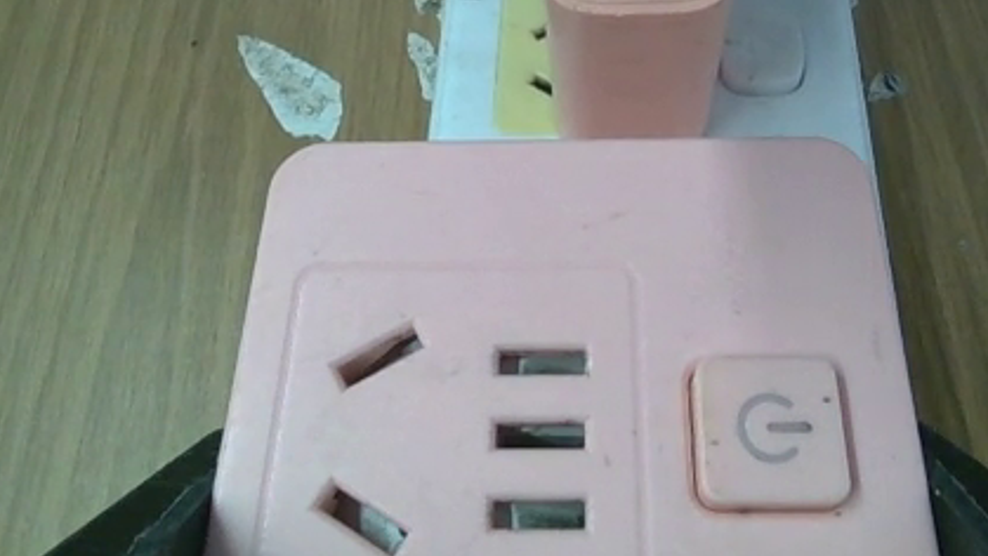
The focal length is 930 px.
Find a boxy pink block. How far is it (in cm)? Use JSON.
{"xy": [571, 455], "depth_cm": 7.5}
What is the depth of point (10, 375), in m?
0.175
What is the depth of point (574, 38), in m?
0.130
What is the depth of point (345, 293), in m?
0.083
